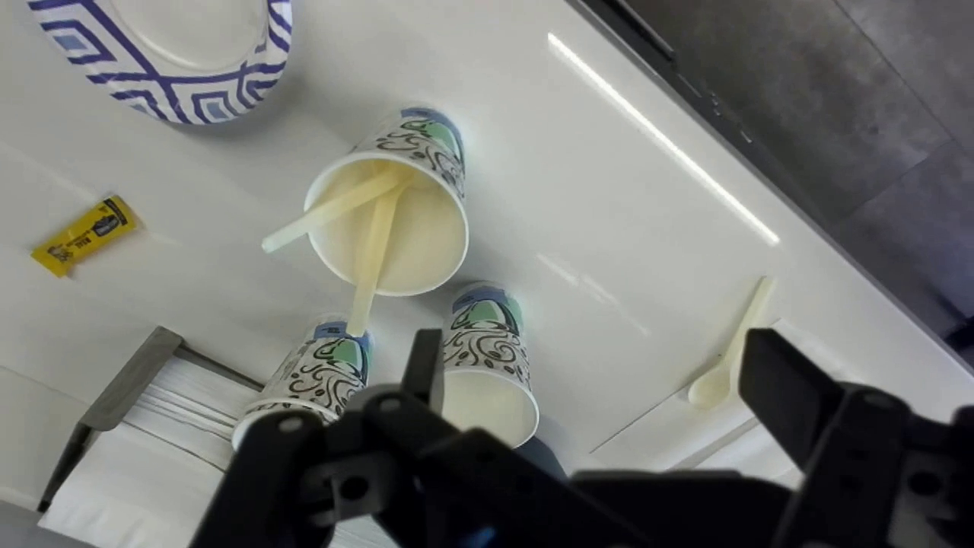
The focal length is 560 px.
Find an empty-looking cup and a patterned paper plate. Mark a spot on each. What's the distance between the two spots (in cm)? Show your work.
Empty-looking cup: pixel (491, 407), depth ≈ 37.9 cm
Patterned paper plate: pixel (214, 100), depth ≈ 34.4 cm
Difference in the image plane ≈ 26.1 cm
Depth difference = 37.9 − 34.4 = 3.5 cm
Distance = √(difference in the image plane² + depth difference²) = √(26.1² + 3.5²) = 26.3 cm
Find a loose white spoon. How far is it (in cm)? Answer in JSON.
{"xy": [727, 365], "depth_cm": 47.5}
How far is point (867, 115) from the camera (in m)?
1.213
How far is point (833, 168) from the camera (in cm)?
129.3
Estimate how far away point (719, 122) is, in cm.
37.4
